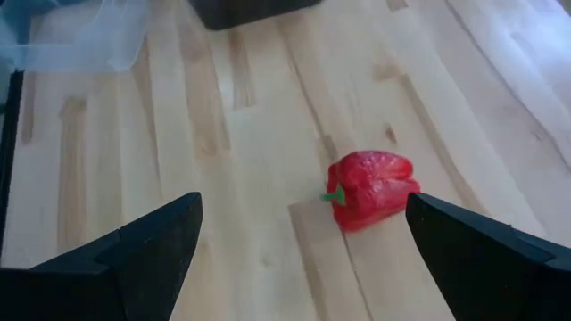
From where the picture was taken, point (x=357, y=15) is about 39 centimetres away.
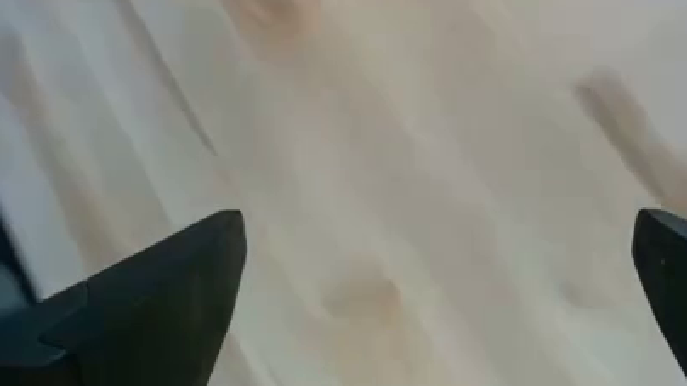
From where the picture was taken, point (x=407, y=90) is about 19 centimetres away.
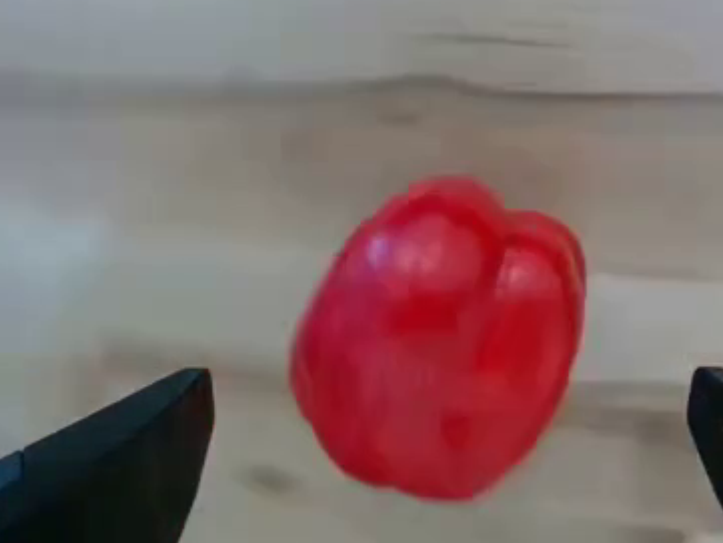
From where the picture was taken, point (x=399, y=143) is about 22 centimetres away.
